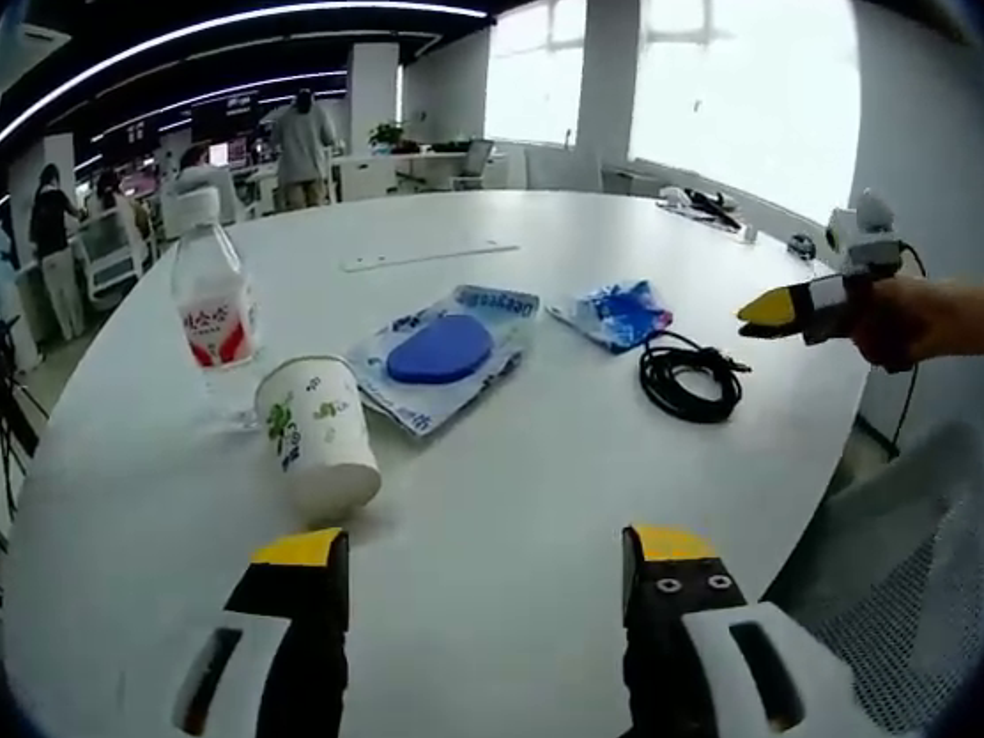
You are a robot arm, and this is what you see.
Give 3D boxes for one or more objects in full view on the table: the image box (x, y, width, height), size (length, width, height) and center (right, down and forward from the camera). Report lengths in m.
- white paper cup: [255, 356, 126, 159]; [0.078, 0.062, 0.064]; [-0.101, 0.045, 0.200] m

